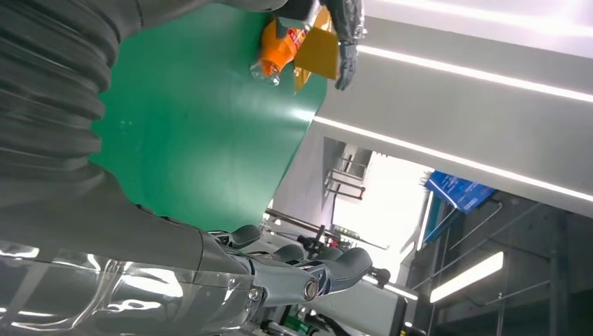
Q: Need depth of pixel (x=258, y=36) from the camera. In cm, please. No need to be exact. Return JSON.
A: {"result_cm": 59}
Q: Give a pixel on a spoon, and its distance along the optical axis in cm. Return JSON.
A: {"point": null, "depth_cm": null}
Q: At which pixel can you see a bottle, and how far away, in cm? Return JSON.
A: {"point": [275, 50], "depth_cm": 56}
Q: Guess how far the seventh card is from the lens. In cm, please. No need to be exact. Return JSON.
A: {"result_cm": null}
